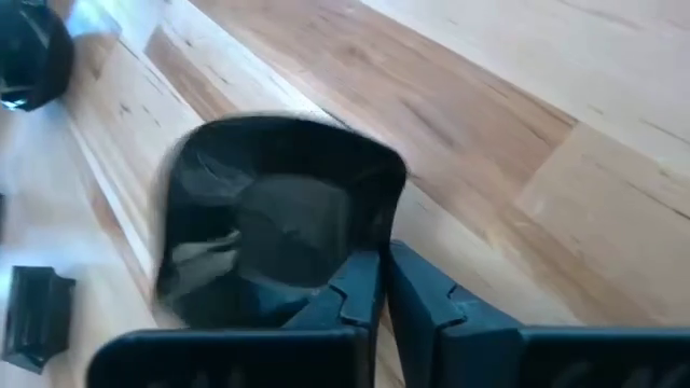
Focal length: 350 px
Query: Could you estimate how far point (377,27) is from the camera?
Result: About 5.3 in
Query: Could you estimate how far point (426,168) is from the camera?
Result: About 4.7 in
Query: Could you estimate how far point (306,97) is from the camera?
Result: About 5.9 in
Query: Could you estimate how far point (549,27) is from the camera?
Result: About 4.1 in
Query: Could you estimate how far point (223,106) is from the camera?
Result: About 6.9 in
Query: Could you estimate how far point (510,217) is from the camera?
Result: About 4.1 in
